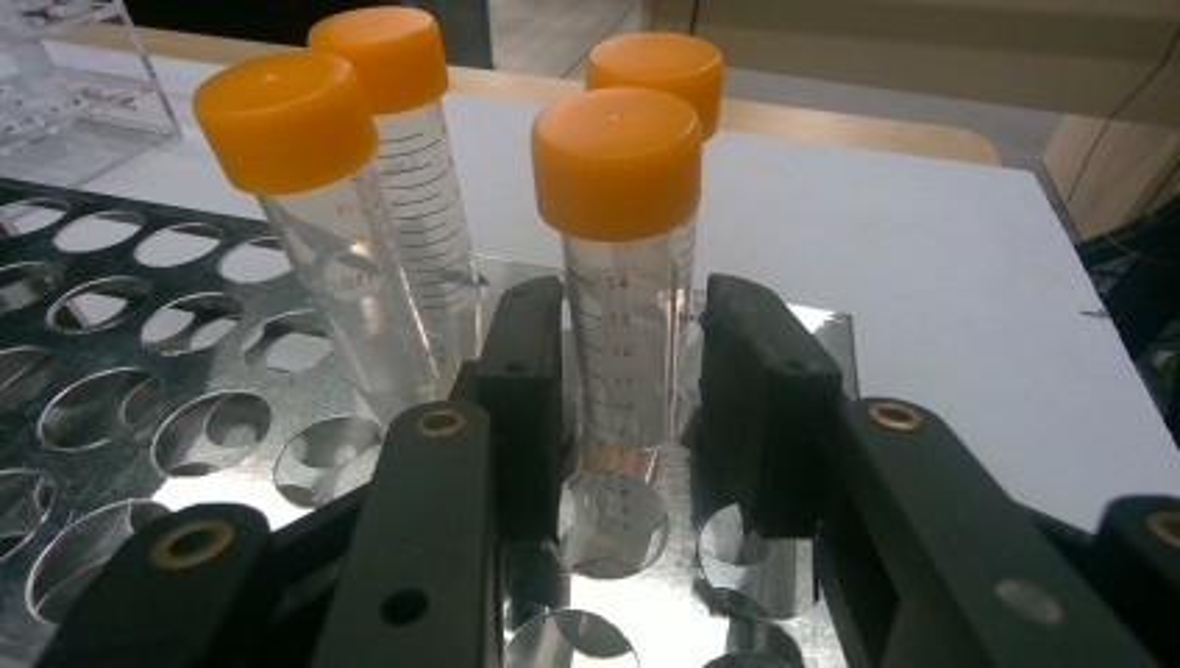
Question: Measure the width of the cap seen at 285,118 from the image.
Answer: 2 cm

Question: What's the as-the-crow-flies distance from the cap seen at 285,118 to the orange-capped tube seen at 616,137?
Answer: 4 cm

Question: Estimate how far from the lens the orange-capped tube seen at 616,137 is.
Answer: 7 cm

